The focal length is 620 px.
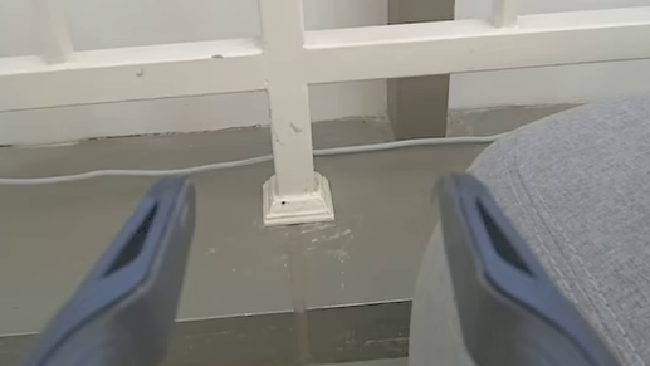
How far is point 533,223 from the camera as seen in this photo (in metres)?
0.254

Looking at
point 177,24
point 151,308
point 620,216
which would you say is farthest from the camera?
point 177,24

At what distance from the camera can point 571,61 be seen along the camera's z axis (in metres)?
0.582

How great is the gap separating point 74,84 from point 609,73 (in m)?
0.673

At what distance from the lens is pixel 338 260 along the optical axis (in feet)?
1.941

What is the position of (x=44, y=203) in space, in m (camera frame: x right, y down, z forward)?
(-0.321, 0.024, 0.687)

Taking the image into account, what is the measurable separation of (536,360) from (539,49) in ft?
1.786

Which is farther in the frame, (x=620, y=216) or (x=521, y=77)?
(x=521, y=77)

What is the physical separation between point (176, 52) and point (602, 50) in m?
0.397

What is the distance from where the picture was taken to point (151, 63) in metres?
0.545

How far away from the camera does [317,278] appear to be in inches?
22.53

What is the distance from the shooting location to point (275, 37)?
0.544 metres

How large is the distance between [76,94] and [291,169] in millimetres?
220

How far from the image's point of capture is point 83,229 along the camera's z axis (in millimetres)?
646

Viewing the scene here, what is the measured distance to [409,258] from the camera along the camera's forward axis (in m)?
0.591

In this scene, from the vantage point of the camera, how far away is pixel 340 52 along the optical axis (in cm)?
55.7

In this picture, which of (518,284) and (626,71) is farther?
(626,71)

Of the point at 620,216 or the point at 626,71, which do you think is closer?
the point at 620,216

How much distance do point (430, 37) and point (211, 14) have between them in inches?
13.60

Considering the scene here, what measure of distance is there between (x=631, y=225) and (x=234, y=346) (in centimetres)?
40.5

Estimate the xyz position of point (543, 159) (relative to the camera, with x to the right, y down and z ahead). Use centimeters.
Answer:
(9.7, -1.1, 27.8)

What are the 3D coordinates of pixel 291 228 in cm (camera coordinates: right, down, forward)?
(-3.6, 4.7, 63.7)

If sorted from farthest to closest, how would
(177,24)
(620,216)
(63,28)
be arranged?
(177,24) > (63,28) > (620,216)
